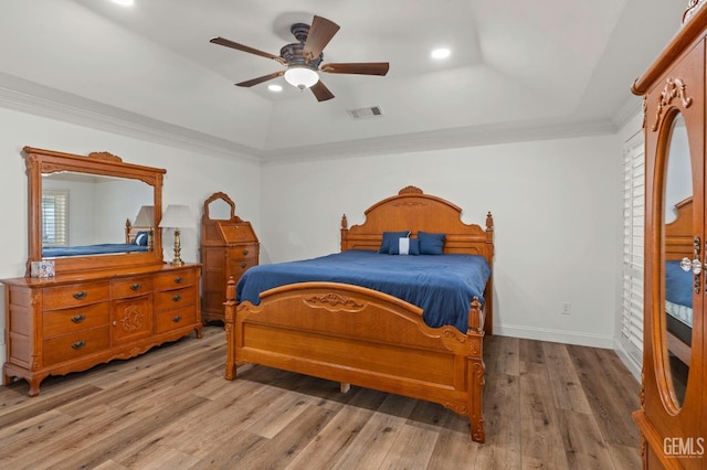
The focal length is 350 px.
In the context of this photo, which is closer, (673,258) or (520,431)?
(673,258)

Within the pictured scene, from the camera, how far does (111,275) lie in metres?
3.18

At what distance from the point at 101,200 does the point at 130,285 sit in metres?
1.00

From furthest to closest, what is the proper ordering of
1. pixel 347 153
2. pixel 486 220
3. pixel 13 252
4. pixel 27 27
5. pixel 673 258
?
pixel 347 153 → pixel 486 220 → pixel 13 252 → pixel 27 27 → pixel 673 258

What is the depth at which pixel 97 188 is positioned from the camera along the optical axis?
3.56 metres

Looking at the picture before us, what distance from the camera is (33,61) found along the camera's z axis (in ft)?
8.63

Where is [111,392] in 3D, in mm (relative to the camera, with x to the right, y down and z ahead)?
(-1863, 1209, 2688)

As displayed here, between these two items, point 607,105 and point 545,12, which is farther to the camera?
point 607,105

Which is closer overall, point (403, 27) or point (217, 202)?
point (403, 27)

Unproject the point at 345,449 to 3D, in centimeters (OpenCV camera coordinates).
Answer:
(-5, 124, 201)

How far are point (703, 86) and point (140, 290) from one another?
13.2 feet

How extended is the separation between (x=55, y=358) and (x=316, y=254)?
3206 mm

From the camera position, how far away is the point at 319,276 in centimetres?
265

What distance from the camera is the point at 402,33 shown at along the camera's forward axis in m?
2.82

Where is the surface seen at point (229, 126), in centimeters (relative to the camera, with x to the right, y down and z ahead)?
(-156, -136, 438)

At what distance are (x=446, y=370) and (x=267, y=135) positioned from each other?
396 cm

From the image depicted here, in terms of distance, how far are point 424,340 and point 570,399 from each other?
1306 mm

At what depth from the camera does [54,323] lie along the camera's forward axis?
280cm

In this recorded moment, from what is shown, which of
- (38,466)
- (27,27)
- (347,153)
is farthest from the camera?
(347,153)

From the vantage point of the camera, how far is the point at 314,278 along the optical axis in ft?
8.71

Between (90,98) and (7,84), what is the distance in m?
0.53

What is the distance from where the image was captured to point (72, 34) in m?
2.61

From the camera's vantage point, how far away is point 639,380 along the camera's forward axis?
9.42 ft
